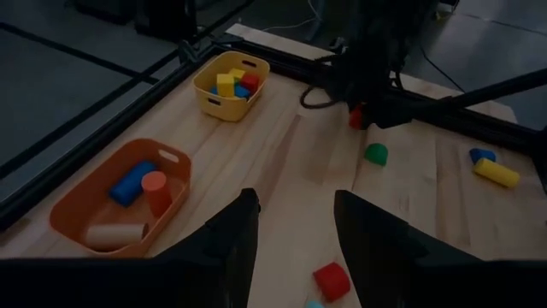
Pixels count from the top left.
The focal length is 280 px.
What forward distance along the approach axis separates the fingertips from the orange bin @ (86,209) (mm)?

around 199 millimetres

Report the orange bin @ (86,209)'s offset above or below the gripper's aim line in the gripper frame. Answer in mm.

121 millimetres down

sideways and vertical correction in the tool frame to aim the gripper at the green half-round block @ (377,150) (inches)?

6.6 inches right / 4.0 inches down

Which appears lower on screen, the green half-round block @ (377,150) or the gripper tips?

the gripper tips

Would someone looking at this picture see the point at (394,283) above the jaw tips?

no

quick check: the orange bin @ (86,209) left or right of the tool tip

left

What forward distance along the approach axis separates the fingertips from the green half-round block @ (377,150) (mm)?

around 367 millimetres

